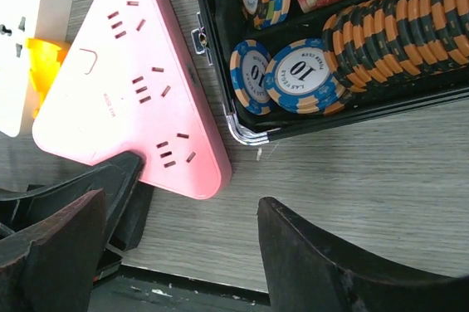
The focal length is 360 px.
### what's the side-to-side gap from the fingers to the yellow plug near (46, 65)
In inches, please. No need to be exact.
4 in to the left

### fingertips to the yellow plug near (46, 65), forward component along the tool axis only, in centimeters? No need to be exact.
13 cm

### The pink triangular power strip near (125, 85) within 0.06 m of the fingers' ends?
No

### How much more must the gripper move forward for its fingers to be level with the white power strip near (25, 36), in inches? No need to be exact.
6 in

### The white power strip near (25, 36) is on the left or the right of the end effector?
Left

